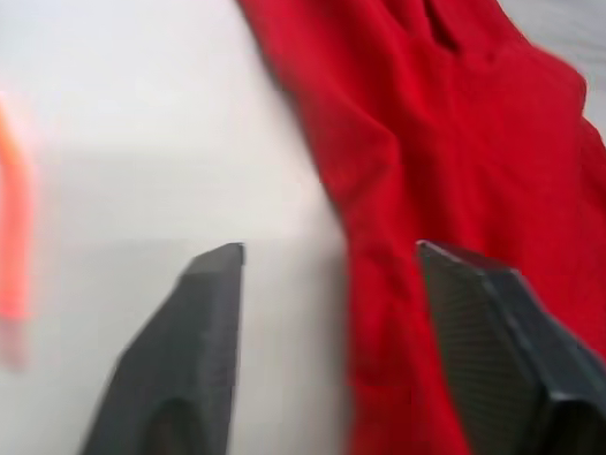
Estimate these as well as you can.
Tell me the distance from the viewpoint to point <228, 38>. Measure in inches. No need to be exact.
8
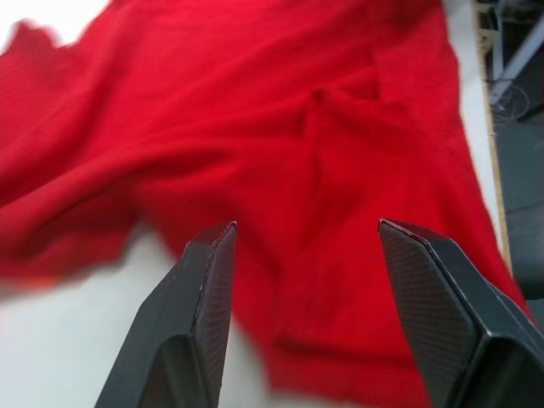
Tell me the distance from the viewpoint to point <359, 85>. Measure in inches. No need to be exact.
8
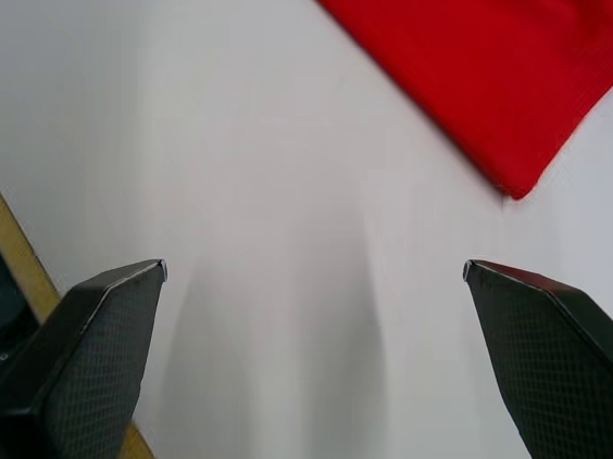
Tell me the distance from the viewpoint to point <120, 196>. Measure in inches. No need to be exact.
5
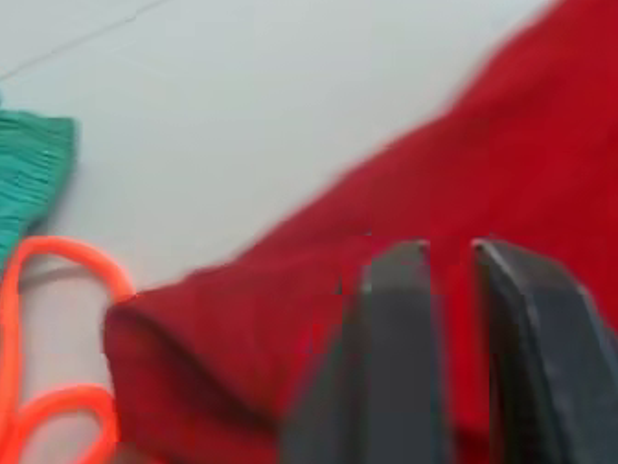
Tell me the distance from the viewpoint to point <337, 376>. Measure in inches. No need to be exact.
3
